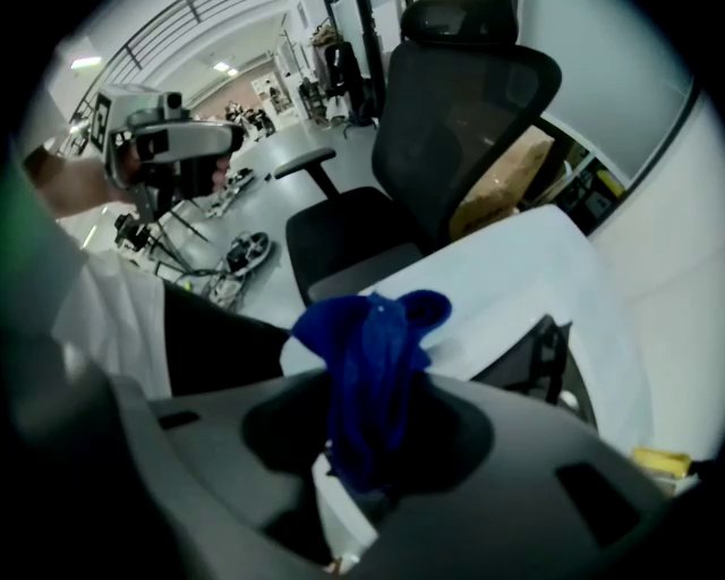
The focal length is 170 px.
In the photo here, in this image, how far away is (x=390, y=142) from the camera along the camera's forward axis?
18.72 inches

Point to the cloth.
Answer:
(380, 357)

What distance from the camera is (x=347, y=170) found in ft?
5.053

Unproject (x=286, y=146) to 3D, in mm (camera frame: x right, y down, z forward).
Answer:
(-1300, -2189, 2128)

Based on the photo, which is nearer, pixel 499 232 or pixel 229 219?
pixel 499 232

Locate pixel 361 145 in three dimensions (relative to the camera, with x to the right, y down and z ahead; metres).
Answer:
(-0.067, -1.655, 1.709)

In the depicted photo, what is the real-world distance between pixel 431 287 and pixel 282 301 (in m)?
1.098

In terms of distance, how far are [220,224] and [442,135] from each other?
92.25 inches

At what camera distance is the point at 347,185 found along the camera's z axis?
1.447m

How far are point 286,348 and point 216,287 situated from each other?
1475 mm

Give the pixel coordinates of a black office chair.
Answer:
[453,114]

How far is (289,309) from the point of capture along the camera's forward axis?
3.460 feet

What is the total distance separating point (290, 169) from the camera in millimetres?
523

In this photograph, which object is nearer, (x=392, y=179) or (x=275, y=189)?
(x=392, y=179)

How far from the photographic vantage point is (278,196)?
1.569 meters

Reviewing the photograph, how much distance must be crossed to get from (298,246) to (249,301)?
0.835 m

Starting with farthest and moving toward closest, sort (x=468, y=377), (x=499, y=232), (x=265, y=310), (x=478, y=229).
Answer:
(x=265, y=310), (x=478, y=229), (x=499, y=232), (x=468, y=377)

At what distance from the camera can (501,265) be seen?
8.25 inches

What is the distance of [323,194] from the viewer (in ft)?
4.757

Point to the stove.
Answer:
(543, 355)
